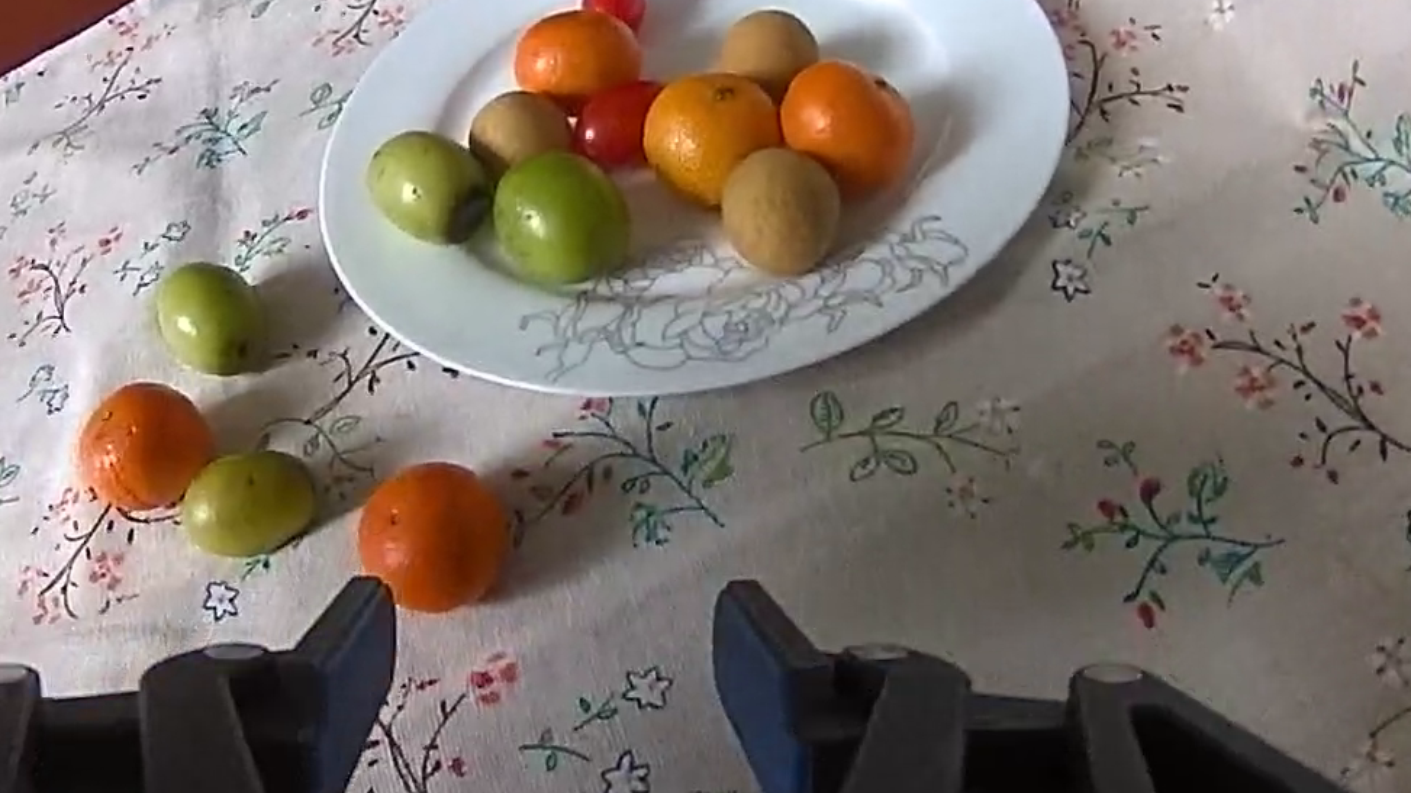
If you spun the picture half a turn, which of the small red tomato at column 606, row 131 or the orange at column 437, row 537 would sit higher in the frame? The orange.
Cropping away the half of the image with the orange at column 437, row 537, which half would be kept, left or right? Right.
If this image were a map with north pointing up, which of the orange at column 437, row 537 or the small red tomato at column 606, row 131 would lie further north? The small red tomato.
